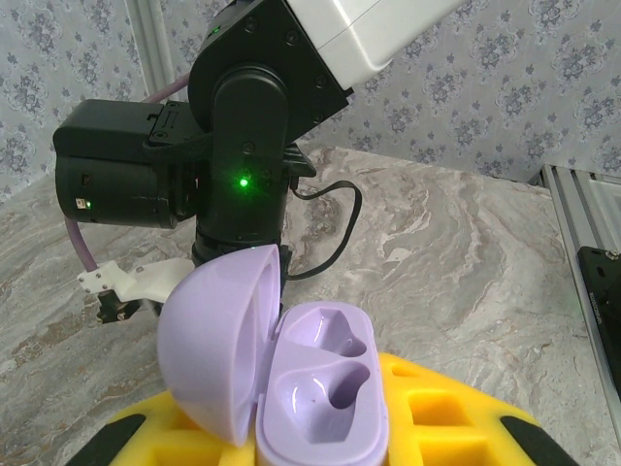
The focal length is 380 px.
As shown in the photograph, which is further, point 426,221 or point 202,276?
point 426,221

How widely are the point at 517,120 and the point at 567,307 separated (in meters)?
0.329

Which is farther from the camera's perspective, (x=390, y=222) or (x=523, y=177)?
(x=523, y=177)

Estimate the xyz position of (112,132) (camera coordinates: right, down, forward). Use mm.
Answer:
(-96, -49, 184)

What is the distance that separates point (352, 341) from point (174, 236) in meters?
0.426

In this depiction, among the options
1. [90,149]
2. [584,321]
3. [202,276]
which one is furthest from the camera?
[584,321]

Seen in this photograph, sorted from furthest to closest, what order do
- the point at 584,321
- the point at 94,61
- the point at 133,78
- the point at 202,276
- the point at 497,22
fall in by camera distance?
the point at 133,78, the point at 94,61, the point at 497,22, the point at 584,321, the point at 202,276

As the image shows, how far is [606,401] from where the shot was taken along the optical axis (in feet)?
1.082

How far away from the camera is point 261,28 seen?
0.506 feet

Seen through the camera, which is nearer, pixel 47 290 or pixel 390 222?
pixel 47 290

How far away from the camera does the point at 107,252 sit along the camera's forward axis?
1.433 ft

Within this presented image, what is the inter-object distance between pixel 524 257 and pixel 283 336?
1.549 ft

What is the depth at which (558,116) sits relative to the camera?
58.0 centimetres

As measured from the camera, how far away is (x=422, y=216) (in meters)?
0.512

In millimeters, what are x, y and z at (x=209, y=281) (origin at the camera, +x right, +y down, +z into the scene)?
(-16, 8, 62)

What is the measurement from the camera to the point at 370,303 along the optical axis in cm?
39.9

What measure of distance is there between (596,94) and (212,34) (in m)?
0.610

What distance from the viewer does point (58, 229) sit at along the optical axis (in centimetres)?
46.2

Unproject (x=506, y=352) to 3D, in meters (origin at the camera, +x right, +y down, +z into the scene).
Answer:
(0.189, 0.114, 0.361)

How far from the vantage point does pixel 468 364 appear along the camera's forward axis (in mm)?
350

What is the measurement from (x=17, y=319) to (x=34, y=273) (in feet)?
0.205

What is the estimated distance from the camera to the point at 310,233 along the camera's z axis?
47.5 centimetres

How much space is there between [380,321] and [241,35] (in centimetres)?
30.0
